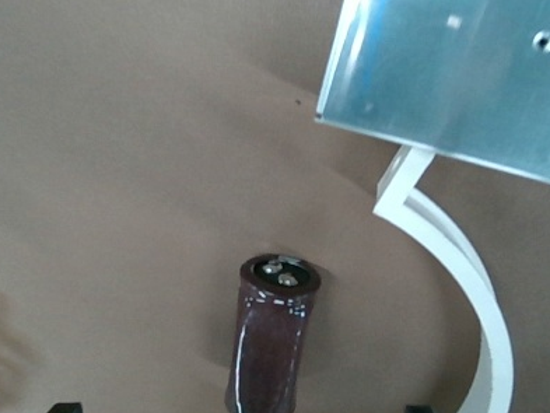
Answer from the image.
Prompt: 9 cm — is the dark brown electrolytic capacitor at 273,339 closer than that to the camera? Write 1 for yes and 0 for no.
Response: 0

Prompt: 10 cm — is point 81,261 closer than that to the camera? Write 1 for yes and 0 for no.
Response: 0

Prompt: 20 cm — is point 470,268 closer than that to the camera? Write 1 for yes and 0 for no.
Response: 1

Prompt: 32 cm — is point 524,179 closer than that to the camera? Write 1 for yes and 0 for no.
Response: 1

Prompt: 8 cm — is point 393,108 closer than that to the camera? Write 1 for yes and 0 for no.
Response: 0

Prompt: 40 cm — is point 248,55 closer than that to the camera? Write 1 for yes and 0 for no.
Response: 1

